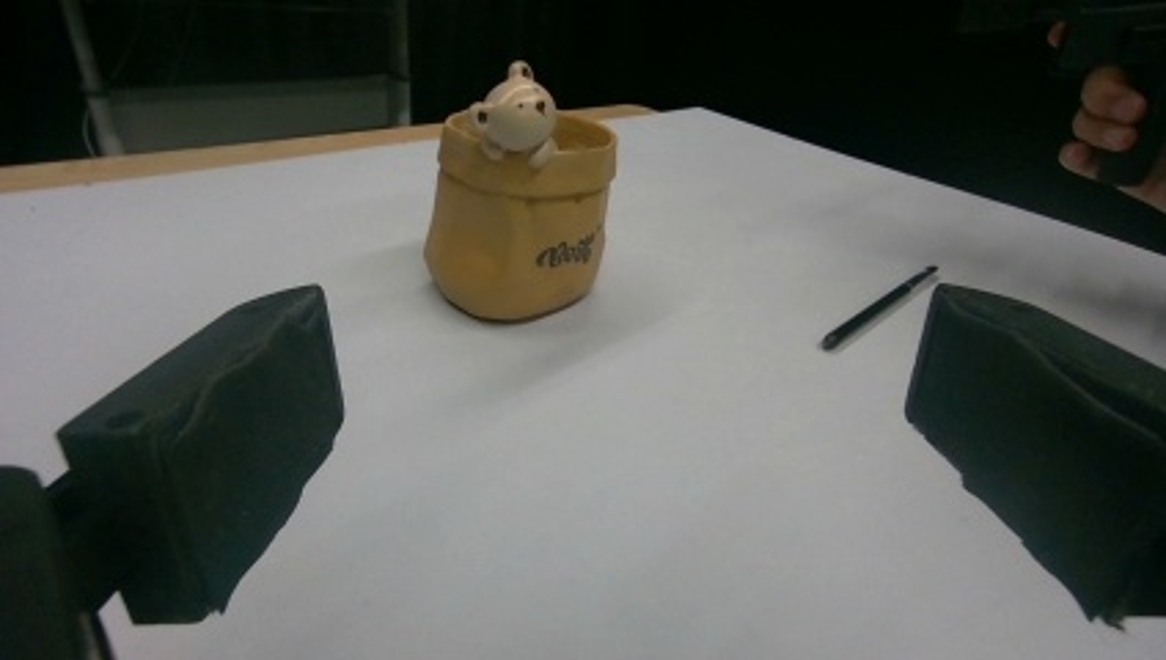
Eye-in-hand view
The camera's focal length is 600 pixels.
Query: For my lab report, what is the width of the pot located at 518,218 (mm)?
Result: It measures about 73 mm.
